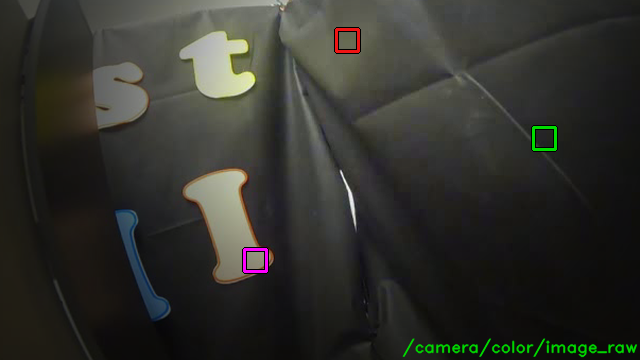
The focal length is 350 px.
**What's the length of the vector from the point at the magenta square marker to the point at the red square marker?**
61.4 cm

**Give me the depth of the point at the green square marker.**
32.2 cm

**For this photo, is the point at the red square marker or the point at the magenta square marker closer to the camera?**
the point at the red square marker

